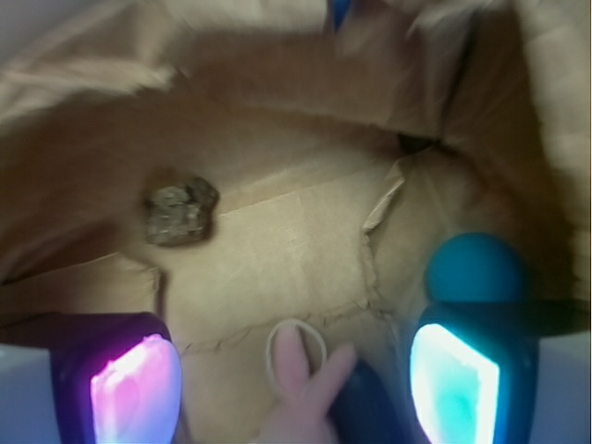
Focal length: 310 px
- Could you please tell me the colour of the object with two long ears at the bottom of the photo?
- It's pink.
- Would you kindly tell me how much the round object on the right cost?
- Sorry, I can't tell its price from a photo.
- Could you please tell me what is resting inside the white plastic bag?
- The bag is brown, not white.
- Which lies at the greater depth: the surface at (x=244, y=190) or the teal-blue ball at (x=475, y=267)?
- the surface at (x=244, y=190)
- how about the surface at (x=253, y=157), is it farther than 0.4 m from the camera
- no
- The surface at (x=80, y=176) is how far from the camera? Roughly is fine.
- 0.13 m
